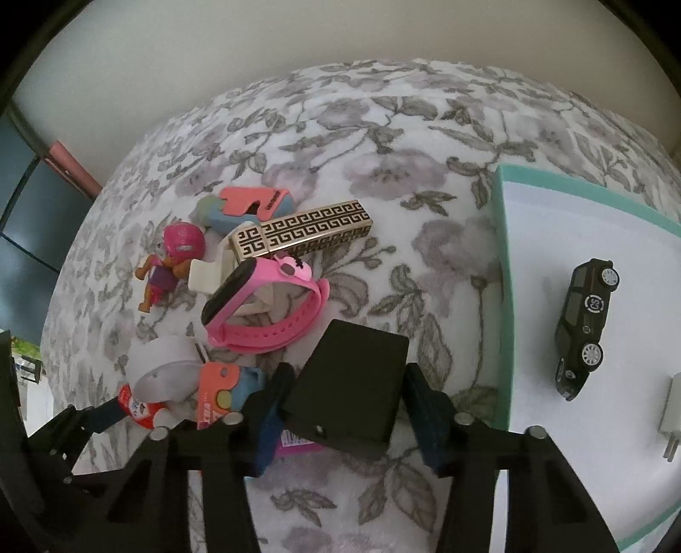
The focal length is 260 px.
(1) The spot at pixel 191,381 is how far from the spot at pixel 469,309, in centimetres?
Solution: Around 17.4 centimetres.
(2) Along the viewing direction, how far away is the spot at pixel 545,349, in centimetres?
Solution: Maybe 10.7 centimetres.
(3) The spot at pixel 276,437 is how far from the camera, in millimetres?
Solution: I'd estimate 81 millimetres.
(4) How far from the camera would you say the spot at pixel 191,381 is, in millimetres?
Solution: The depth is 145 millimetres.
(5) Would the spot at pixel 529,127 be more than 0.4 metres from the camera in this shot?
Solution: no
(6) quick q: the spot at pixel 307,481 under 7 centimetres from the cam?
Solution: no
